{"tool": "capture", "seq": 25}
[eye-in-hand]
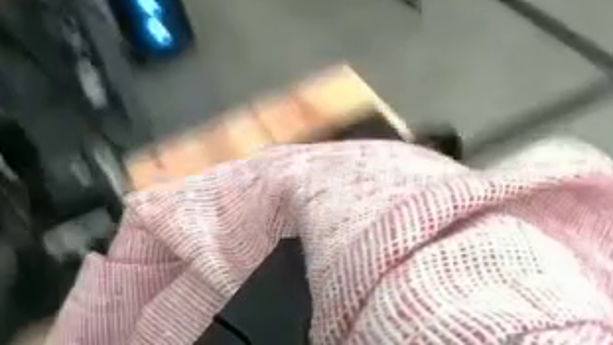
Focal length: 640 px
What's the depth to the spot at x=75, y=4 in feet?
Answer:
5.5
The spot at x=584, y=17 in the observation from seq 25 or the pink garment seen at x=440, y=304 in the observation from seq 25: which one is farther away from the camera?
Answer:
spot at x=584, y=17 in the observation from seq 25
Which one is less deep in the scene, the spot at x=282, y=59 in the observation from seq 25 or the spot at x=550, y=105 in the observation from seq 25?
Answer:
spot at x=550, y=105 in the observation from seq 25
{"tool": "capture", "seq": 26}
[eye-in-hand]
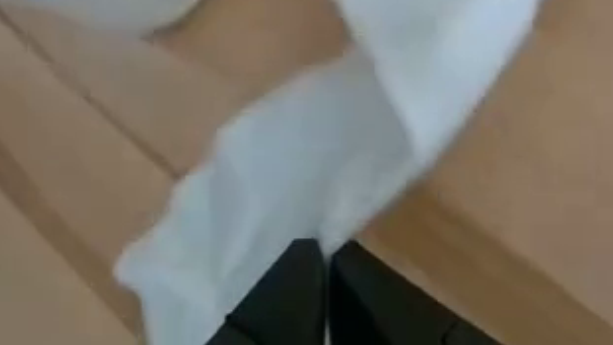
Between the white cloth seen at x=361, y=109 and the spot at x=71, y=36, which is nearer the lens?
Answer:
white cloth seen at x=361, y=109
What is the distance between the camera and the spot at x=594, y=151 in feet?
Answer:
0.5
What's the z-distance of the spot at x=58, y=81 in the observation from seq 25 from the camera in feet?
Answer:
6.0
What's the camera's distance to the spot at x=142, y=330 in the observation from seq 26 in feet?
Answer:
0.6
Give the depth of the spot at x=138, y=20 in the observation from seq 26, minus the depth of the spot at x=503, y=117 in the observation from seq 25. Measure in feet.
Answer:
-5.9
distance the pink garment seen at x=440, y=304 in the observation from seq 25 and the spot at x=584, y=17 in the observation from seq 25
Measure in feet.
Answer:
7.9
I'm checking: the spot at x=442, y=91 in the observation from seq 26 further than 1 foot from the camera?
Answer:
No
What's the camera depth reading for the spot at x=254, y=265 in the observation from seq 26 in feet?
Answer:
0.5
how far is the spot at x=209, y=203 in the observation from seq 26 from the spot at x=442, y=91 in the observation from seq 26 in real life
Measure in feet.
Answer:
0.2
